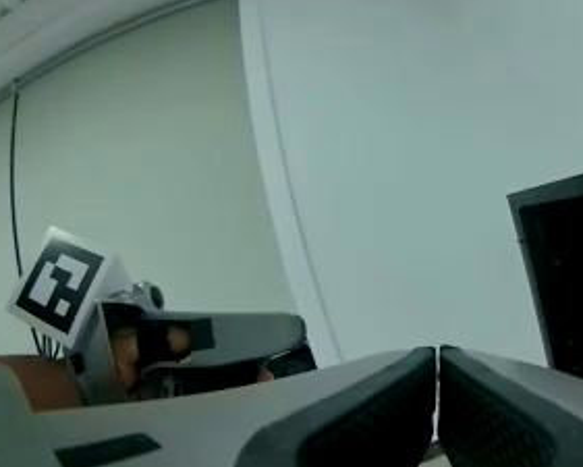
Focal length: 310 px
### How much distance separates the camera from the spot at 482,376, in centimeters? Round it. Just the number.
7

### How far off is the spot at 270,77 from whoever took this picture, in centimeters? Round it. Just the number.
141

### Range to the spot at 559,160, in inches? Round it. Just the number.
30

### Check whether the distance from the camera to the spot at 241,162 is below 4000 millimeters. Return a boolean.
True

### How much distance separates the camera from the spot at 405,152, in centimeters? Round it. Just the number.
123

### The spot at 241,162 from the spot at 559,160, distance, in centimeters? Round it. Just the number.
139

